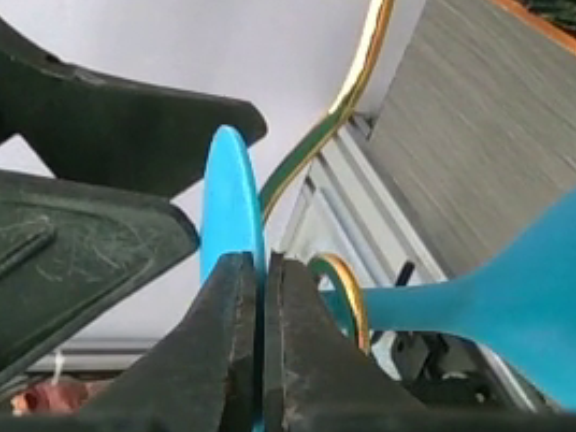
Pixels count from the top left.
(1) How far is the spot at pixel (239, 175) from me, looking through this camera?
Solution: Around 15 cm
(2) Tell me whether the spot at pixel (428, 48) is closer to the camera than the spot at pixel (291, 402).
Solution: No
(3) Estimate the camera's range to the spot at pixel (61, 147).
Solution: Around 29 cm
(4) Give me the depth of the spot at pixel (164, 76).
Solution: Around 68 cm
